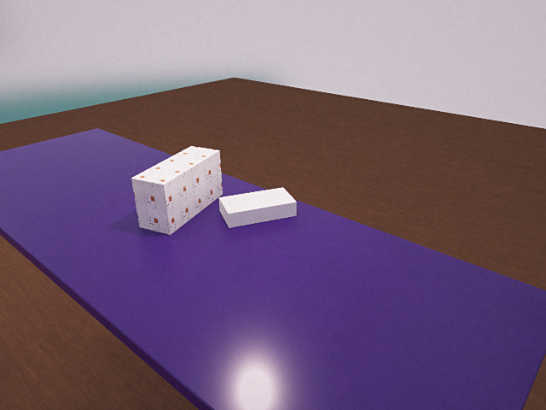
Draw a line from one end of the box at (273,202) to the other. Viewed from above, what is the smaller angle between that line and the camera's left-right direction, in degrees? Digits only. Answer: 20
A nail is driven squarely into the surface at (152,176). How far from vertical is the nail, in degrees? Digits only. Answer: 0
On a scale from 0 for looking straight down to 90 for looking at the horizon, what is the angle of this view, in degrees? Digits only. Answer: 63
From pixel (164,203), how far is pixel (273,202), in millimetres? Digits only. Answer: 270
